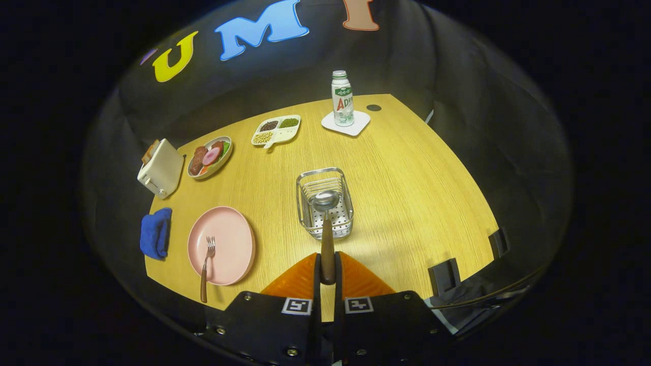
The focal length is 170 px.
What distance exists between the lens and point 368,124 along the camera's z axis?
18.31 inches

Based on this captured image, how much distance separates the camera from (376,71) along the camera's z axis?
0.489 m

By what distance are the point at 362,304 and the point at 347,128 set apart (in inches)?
18.79

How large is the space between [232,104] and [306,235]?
672 millimetres

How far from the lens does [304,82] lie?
52.0 cm

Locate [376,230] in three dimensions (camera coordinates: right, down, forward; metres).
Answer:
(0.085, 0.083, 0.283)

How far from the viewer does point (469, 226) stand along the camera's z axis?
0.805 feet

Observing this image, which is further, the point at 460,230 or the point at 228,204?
the point at 228,204

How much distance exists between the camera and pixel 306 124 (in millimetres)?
507

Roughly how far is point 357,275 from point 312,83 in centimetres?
70.1

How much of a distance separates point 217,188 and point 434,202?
53.9cm

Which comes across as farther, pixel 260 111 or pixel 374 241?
pixel 260 111

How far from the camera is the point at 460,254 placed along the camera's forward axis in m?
0.219

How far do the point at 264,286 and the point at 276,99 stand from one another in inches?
28.17

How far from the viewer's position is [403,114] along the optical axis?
1.584ft

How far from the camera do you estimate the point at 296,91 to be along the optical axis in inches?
21.64

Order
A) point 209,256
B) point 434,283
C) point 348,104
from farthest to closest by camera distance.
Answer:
point 348,104, point 209,256, point 434,283

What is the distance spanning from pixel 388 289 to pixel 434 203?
0.281m

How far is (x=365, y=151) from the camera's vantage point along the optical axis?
0.397 m

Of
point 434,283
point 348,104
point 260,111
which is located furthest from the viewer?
point 260,111

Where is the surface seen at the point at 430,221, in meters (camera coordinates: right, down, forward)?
(0.193, 0.070, 0.273)

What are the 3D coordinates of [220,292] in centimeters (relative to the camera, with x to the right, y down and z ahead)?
(-22.9, 24.9, 22.6)

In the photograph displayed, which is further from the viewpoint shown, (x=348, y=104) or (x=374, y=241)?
(x=348, y=104)
